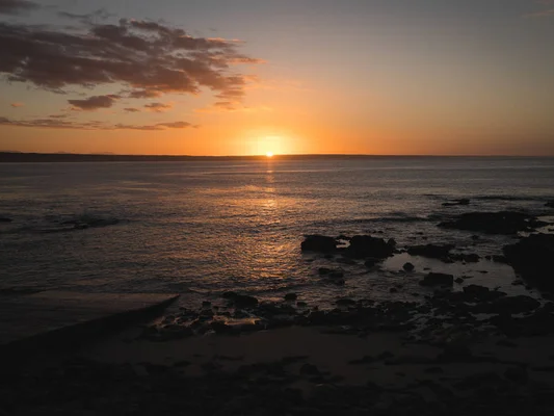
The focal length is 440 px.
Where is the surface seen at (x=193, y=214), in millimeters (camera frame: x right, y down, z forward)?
(-8919, 733, 47807)

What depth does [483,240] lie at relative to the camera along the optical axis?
3068 cm

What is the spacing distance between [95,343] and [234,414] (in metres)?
6.27

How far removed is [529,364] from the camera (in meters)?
11.3

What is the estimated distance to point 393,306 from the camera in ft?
54.1

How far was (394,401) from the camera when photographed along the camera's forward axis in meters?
9.44

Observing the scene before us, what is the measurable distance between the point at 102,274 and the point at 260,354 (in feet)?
43.9

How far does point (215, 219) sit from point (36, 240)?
54.3 feet

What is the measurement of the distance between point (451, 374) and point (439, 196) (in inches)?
2393

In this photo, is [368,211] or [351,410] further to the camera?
[368,211]

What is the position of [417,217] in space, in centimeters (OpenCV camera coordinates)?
(1367, 97, 4311)

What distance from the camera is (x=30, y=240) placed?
31.5 m

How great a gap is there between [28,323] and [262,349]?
7171 millimetres

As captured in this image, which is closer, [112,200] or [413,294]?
[413,294]

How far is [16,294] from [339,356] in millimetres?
14166

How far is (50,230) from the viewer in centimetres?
3602

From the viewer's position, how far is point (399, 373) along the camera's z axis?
11.0m

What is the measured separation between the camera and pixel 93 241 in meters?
31.3

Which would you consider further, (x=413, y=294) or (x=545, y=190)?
(x=545, y=190)

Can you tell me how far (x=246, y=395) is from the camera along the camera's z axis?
9845mm

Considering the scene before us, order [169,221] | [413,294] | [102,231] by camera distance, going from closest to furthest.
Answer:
[413,294]
[102,231]
[169,221]

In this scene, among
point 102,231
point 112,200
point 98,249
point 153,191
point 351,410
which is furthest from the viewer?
point 153,191

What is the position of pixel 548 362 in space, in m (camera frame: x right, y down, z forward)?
(7.00, 3.99, 11.38)
